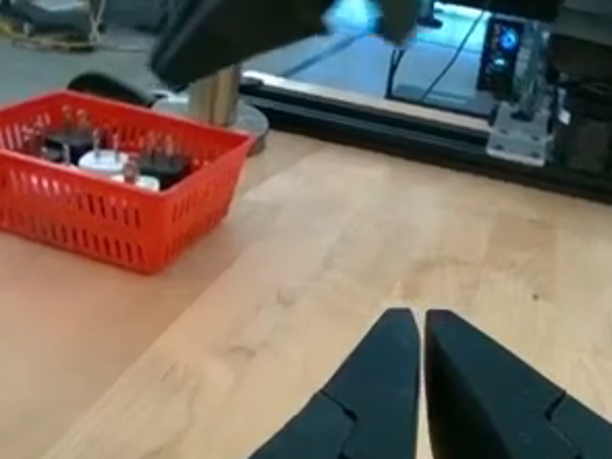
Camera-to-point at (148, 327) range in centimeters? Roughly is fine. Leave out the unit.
34

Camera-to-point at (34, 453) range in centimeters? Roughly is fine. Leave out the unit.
26

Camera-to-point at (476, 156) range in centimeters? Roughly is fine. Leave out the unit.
57

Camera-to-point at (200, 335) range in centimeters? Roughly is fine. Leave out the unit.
33

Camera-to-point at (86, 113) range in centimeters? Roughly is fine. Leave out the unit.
45

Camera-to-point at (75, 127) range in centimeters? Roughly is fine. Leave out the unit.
45

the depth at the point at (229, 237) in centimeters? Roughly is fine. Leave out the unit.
43

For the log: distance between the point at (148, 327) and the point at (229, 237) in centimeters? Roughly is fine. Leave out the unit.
10

